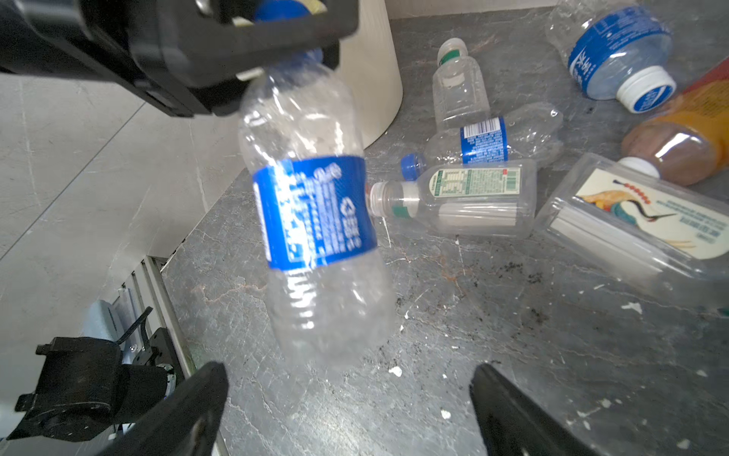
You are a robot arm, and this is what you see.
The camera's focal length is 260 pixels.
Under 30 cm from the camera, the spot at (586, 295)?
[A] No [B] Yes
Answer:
B
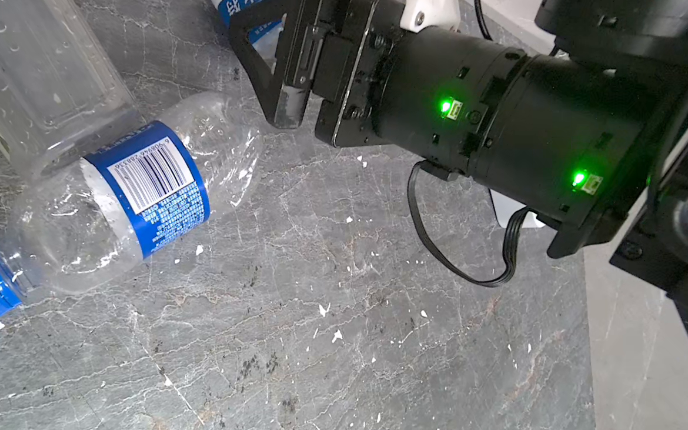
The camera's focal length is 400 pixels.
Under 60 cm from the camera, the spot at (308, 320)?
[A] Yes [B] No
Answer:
A
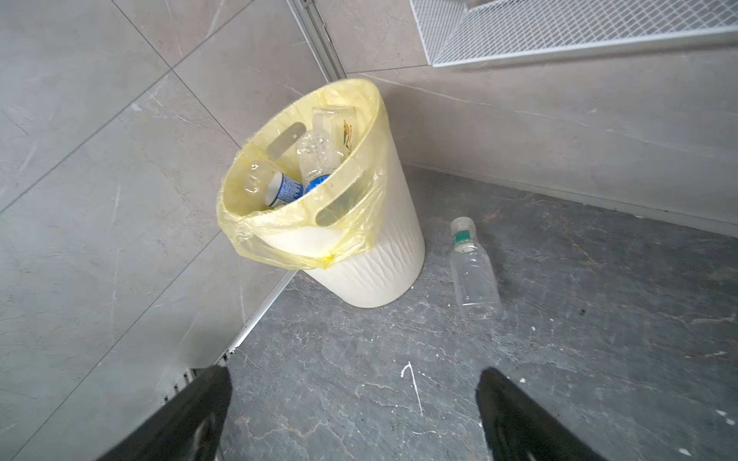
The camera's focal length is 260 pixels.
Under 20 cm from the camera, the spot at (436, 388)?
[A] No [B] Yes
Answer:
A
